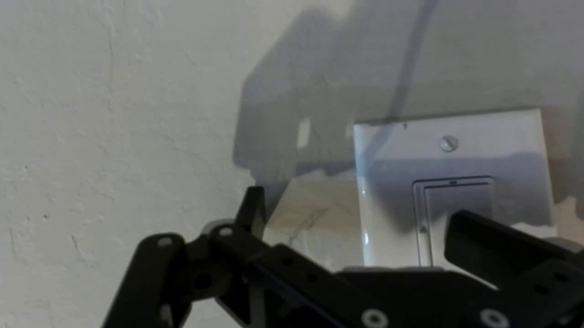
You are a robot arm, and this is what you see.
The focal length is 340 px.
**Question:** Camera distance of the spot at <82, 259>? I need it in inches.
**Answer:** Somewhere near 6.7 inches.

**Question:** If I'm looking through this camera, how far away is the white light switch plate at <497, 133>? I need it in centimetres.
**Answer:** Estimated at 13.9 centimetres.

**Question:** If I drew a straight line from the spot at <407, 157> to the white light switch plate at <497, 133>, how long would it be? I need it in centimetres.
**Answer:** 3.8 centimetres or so.

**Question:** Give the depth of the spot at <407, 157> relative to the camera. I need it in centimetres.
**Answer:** Its depth is about 14.4 centimetres.

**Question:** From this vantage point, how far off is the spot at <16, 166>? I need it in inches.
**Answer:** The spot at <16, 166> sits about 7.1 inches away.

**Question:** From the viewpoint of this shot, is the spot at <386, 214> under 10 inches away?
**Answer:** Yep

